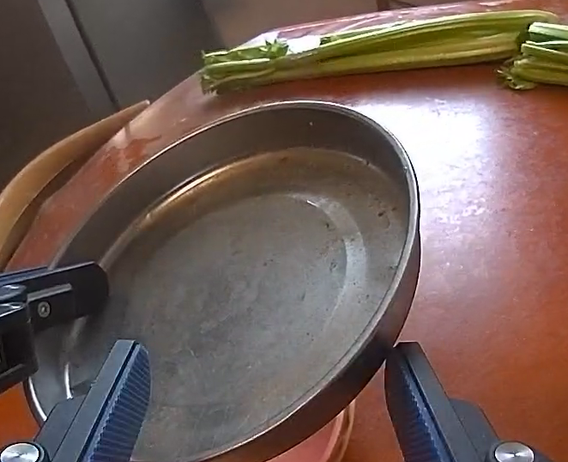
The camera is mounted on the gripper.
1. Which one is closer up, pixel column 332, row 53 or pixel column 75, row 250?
pixel column 75, row 250
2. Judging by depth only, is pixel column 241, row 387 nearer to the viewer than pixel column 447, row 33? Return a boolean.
true
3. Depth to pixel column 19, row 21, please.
approx. 79.2 cm
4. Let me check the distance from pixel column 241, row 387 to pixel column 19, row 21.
approx. 89.6 cm
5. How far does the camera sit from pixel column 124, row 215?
approx. 19.6 cm
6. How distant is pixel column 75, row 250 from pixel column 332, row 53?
approx. 44.1 cm
